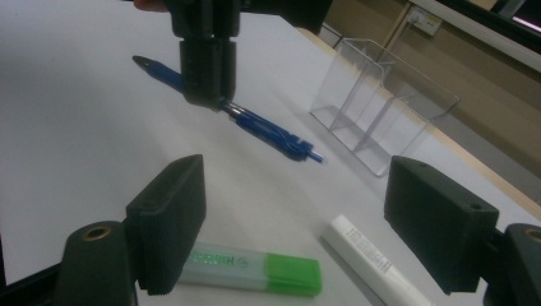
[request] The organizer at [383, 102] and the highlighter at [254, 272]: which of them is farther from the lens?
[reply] The organizer.
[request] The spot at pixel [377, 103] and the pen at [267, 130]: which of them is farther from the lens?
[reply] The spot at pixel [377, 103].
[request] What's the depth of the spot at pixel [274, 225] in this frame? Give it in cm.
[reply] 22.8 centimeters.
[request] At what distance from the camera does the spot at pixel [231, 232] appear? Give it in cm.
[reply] 21.0 centimeters.
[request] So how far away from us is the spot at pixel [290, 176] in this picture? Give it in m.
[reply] 0.273 meters.
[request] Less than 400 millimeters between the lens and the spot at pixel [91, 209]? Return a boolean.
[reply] True
